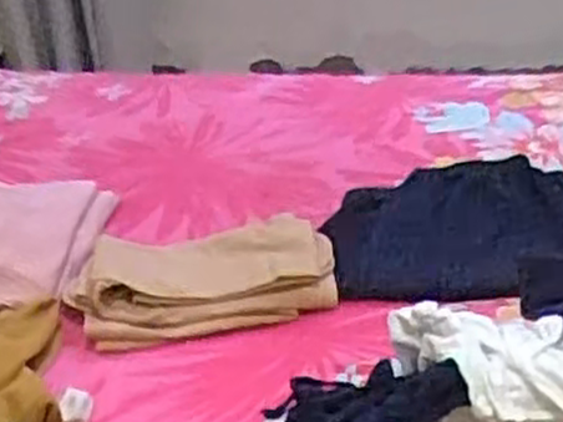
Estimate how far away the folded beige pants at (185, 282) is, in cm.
101.8
